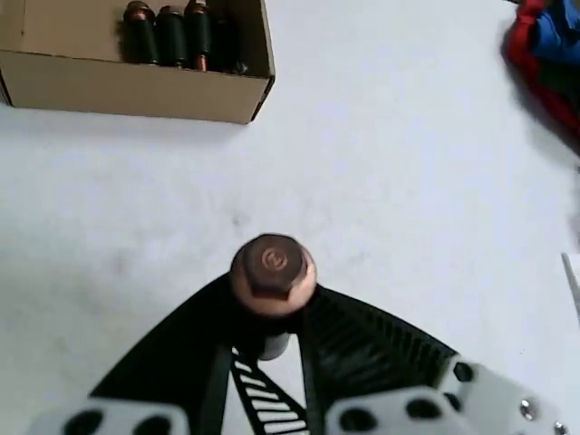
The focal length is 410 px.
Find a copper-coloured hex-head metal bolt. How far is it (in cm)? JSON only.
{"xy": [273, 272], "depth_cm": 11.1}
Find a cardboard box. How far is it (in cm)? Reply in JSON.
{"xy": [61, 62], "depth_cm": 21.8}
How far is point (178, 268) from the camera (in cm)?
24.8
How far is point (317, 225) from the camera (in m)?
0.295
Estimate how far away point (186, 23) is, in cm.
29.9
